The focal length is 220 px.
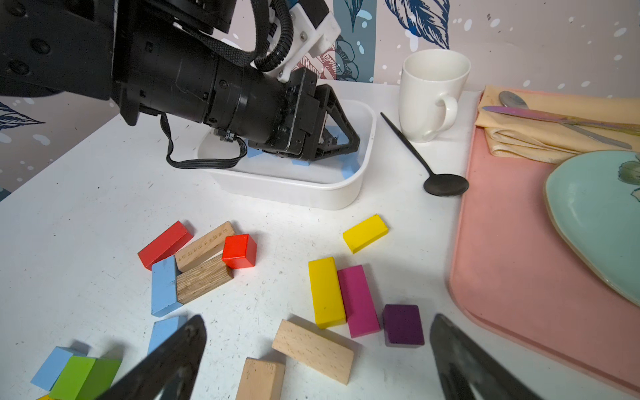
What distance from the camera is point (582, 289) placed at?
0.215 meters

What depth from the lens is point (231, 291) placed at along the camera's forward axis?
26.4 centimetres

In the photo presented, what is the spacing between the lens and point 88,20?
11.1 cm

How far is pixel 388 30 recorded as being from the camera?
0.431 m

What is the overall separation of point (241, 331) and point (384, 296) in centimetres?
15.6

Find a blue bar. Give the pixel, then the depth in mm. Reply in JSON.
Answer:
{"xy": [164, 285], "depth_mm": 263}

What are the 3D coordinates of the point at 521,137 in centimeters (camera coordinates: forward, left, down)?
(31.5, -28.7, -7.9)

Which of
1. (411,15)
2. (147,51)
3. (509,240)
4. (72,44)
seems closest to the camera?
(72,44)

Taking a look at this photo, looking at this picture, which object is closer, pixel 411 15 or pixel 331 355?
pixel 331 355

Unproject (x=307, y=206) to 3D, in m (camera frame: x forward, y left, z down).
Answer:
(0.305, 0.014, 0.011)

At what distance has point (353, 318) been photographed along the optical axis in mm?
216

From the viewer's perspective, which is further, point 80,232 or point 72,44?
point 80,232

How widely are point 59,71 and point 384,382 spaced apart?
0.969 ft

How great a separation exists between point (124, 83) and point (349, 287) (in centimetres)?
23.5

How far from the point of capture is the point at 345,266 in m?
0.263

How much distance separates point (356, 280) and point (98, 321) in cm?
30.5

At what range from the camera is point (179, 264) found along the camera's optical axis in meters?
0.277

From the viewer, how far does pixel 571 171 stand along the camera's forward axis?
0.879 ft
